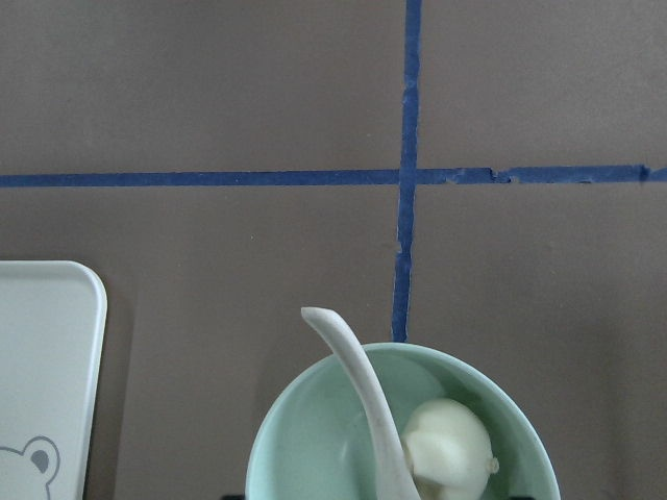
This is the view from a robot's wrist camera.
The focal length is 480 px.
What depth would a depth sensor at the camera report for pixel 235,255? [millimetres] Answer in JSON. -> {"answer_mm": 313}
Pixel 106,463 — depth? [millimetres] Answer in JSON. -> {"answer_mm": 308}
How far is pixel 235,255 from pixel 54,294? [millimetres] Answer in JSON. -> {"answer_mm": 139}
Which object has the greater depth, pixel 338,175 or pixel 176,29? Answer in JSON. -> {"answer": "pixel 176,29"}
Give me the depth of pixel 54,294. [millimetres] Answer in JSON. -> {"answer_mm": 341}
